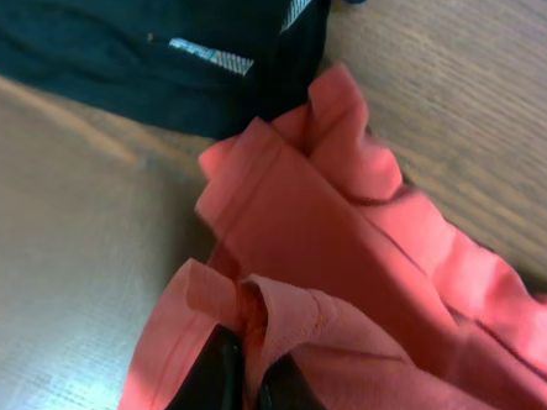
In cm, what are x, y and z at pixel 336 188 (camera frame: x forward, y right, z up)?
(18.7, 2.8, 0.8)

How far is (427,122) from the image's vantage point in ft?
0.772

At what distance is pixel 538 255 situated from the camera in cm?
23.7

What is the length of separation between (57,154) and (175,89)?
0.065 meters

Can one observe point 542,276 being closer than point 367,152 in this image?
No

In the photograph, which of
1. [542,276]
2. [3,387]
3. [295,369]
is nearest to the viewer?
[295,369]

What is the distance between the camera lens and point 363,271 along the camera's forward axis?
191 millimetres

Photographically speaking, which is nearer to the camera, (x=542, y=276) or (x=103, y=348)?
(x=103, y=348)

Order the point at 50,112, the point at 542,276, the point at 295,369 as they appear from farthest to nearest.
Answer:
the point at 542,276 > the point at 50,112 > the point at 295,369

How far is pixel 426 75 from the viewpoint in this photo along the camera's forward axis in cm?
24.1

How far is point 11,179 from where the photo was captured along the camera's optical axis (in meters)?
0.178

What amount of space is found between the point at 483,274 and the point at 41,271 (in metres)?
0.218

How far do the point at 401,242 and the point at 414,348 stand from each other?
2.05 inches

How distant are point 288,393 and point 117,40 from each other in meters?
0.179

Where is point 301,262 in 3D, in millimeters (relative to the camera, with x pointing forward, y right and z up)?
(188, 13, -27)

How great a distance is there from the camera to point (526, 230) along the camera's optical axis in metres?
0.238

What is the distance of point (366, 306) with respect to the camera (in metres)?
0.194

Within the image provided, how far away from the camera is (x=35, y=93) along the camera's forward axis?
18.7 centimetres

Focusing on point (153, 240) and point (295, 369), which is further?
point (153, 240)

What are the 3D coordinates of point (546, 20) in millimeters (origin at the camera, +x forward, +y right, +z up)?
(269, 176, 119)

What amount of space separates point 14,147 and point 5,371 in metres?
0.101

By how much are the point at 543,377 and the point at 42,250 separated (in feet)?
0.848

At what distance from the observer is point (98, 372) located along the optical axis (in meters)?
0.174
